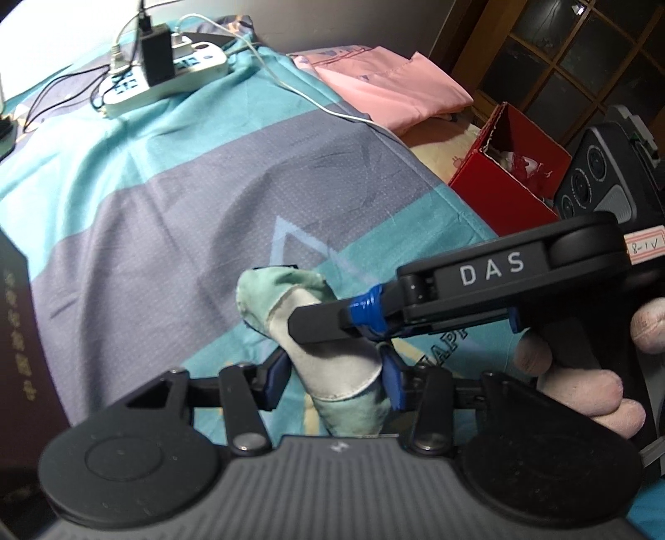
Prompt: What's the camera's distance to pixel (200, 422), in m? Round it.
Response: 0.16

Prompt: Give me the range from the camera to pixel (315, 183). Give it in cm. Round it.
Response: 27

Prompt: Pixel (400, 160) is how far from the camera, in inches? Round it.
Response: 12

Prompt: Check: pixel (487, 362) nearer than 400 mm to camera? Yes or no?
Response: Yes.

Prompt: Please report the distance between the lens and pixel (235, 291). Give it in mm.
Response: 212

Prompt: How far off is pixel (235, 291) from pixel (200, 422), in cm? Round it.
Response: 9

